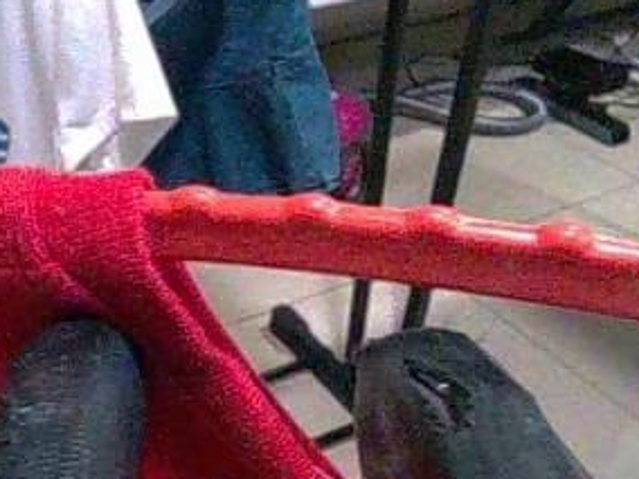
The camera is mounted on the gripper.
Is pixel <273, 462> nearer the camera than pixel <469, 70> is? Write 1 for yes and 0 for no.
1
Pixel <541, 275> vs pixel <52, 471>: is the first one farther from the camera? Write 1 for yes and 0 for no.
1
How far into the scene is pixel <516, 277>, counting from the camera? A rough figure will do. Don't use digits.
Eighty-six millimetres.
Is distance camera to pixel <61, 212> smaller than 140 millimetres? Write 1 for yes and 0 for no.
1
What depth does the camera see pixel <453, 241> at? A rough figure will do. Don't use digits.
Eighty-six millimetres.
